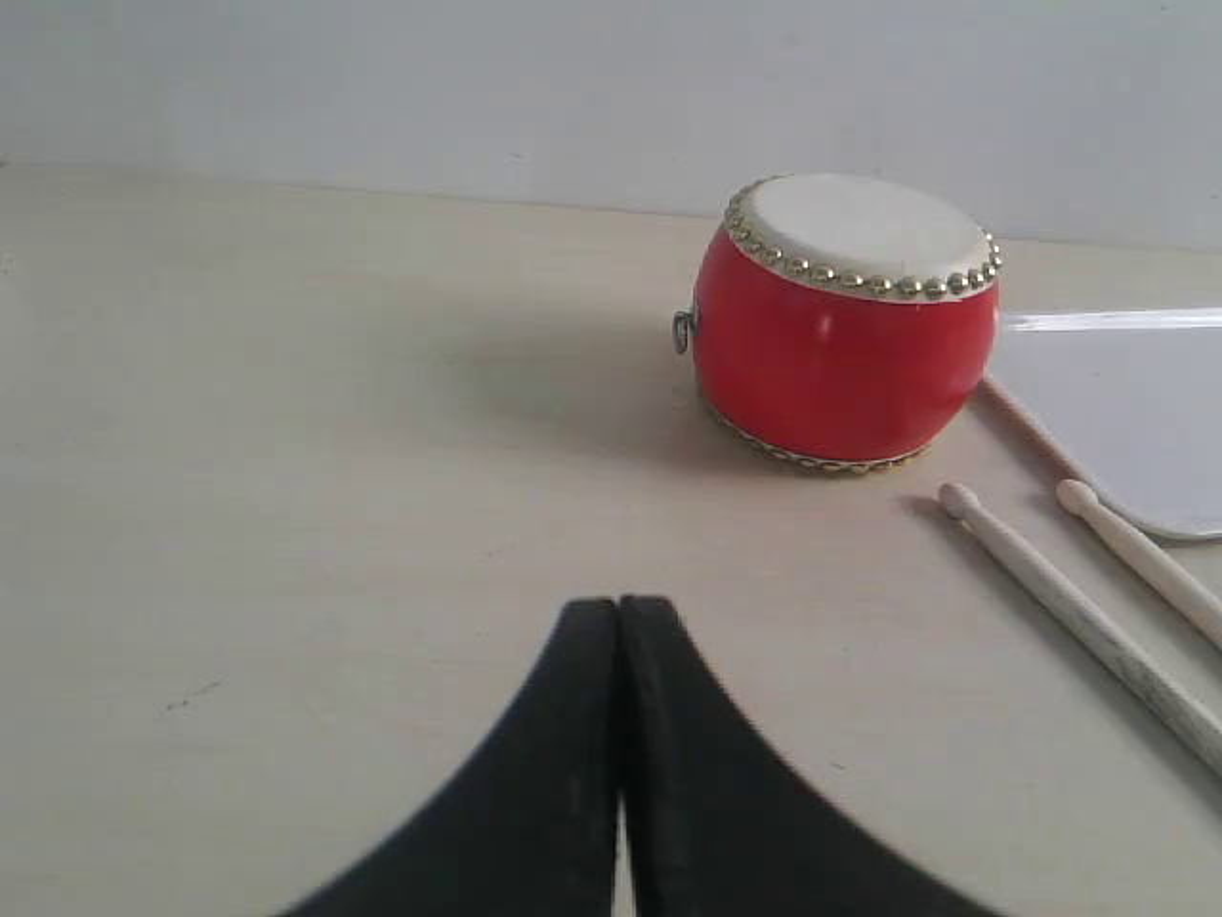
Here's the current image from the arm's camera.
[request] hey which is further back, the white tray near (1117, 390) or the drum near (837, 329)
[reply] the white tray
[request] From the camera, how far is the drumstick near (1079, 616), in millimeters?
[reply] approximately 373mm
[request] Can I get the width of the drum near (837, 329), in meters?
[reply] approximately 0.134m
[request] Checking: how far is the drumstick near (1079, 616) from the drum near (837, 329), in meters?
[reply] approximately 0.147m
